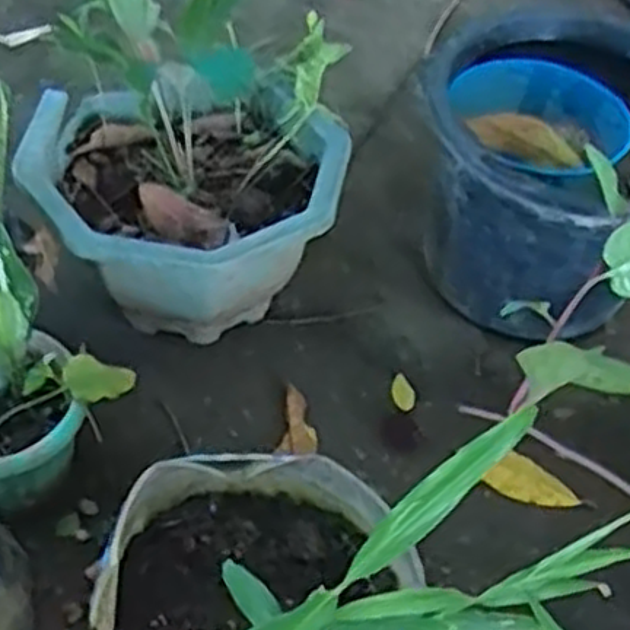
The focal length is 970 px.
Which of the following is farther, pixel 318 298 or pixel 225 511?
pixel 318 298

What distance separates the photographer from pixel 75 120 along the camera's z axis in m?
0.871

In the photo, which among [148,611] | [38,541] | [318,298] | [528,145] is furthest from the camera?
[318,298]

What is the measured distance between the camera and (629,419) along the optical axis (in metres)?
0.930

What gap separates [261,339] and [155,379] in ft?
0.346

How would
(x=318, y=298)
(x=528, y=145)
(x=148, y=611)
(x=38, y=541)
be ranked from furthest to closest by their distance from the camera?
(x=318, y=298), (x=528, y=145), (x=38, y=541), (x=148, y=611)

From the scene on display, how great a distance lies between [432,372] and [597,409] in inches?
6.28

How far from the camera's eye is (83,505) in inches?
30.16

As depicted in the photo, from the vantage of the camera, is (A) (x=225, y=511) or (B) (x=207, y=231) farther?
(B) (x=207, y=231)

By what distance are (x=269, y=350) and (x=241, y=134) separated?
0.663 feet

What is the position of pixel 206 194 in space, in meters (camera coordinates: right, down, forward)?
(-0.093, -0.102, 0.838)

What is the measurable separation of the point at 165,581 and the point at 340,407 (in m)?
0.283

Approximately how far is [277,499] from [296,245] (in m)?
0.225

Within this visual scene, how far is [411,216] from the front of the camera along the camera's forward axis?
3.448 feet

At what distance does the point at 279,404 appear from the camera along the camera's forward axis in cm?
85.5

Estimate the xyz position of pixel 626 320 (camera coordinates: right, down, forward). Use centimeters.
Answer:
(30.8, 0.6, 96.9)

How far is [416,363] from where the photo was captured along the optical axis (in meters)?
0.917

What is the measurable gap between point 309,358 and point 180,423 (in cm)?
13.3

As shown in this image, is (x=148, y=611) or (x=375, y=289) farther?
(x=375, y=289)

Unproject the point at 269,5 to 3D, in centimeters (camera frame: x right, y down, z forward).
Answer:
(-6.2, -41.1, 132.8)

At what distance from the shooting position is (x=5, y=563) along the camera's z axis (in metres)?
0.624

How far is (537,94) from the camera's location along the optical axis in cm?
87.9

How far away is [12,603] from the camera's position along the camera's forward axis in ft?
2.118
